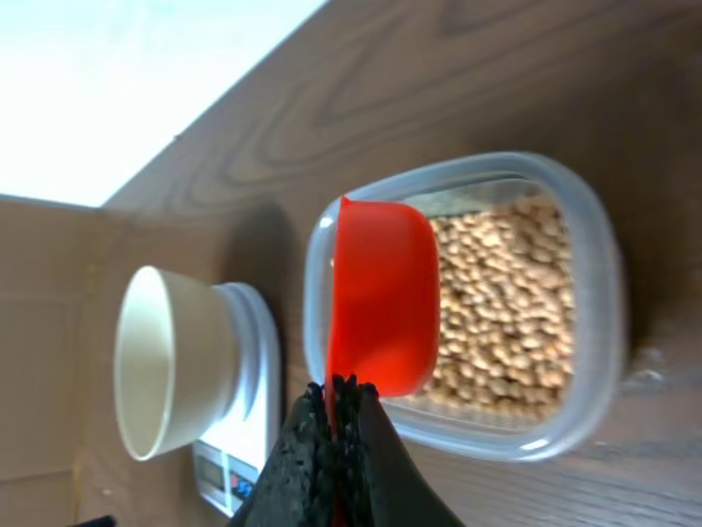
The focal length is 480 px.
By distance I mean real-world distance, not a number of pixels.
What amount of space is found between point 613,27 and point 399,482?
249mm

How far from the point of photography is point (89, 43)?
462 mm

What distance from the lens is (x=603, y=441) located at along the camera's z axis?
0.22 metres

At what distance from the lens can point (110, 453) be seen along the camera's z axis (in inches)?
33.32

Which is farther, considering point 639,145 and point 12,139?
point 12,139

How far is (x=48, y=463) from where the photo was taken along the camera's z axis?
1.00m

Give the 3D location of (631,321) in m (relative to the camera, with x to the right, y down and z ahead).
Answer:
(0.122, 0.025, 0.214)

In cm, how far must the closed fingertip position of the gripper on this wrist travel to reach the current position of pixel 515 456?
10.8

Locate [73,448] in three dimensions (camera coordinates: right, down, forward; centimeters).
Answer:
(-62.8, 41.9, 103.3)

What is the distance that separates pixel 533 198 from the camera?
18.9cm

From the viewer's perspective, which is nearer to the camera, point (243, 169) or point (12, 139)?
point (243, 169)

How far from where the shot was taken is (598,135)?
231 millimetres

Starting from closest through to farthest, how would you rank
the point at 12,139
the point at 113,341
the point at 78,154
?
1. the point at 12,139
2. the point at 78,154
3. the point at 113,341

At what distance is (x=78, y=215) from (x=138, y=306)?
76.0 cm

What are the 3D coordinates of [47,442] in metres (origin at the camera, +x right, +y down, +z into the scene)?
(-0.670, 0.396, 1.003)

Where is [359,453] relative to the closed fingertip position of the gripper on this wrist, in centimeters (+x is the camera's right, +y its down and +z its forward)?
(0.7, -0.7, -2.6)

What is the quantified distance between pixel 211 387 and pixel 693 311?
321 mm

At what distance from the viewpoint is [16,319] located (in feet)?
3.24

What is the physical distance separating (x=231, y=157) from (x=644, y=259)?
439 millimetres

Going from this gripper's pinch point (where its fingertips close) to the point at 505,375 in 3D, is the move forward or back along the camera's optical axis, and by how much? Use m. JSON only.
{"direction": "forward", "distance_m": 0.107}

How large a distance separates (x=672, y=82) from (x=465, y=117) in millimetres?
107

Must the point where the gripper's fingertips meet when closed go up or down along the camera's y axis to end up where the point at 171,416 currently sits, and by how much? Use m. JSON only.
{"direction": "down", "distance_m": 0.082}

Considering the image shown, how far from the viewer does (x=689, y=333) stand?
0.20 meters

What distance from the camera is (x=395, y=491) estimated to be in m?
0.06

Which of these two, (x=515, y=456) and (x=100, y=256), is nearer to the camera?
(x=515, y=456)

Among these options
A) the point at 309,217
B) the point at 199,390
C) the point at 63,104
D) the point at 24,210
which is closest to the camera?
the point at 199,390

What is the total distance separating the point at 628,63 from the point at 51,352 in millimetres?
1167
